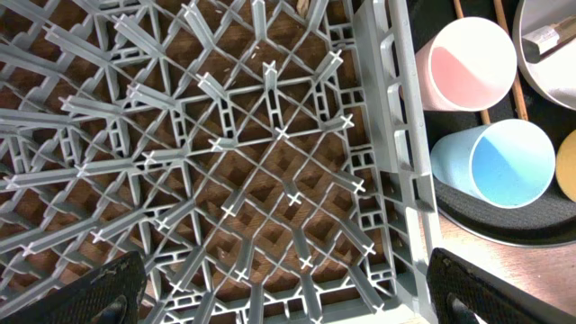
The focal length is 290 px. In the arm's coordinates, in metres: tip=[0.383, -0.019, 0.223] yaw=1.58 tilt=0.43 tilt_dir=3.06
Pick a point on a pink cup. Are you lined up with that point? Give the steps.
Pink cup: at (466, 58)
Going straight down, the gripper lands at: (278, 187)
Gap right in the image: about 0.167 m
Gap up in the image: about 0.123 m
Image right, in the arm's axes = (cos(yaw), sin(yaw)) = (cos(1.58), sin(1.58)) = (-0.009, 1.000)
Image up, in the arm's axes = (-sin(yaw), cos(yaw)) = (-1.000, -0.009)
Move = gap right * image right + gap up * image up = 0.167 * (-0.009, 1.000) + 0.123 * (-1.000, -0.009) = (-0.125, 0.166) m
New position = tip + move = (0.383, -0.019) + (-0.125, 0.166) = (0.258, 0.147) m
Length of the move = sqrt((-0.125)^2 + 0.166^2) = 0.208 m
Lined up (within 0.02 m)? 0.208 >= 0.02, so no
